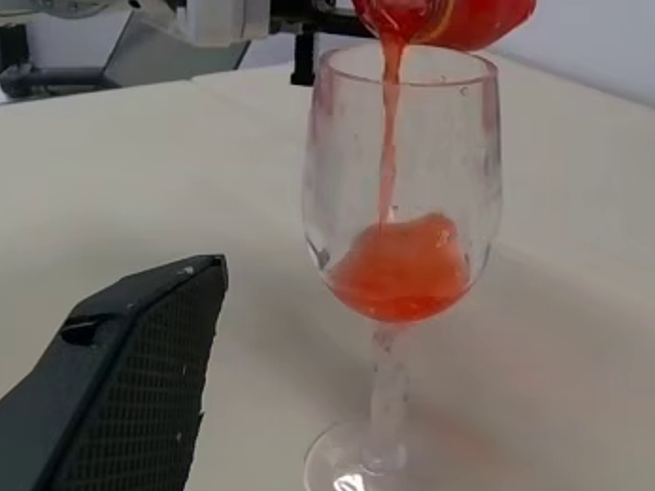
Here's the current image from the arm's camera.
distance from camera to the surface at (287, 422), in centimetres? Around 34.5 cm.
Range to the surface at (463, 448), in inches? The camera is 13.0 in from the surface at (463, 448).
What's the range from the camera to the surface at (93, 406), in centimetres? 6.8 cm, roughly.
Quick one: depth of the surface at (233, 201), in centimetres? The surface at (233, 201) sits about 54.5 cm away.
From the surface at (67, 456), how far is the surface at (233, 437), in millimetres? ~282 mm
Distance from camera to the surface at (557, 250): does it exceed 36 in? No
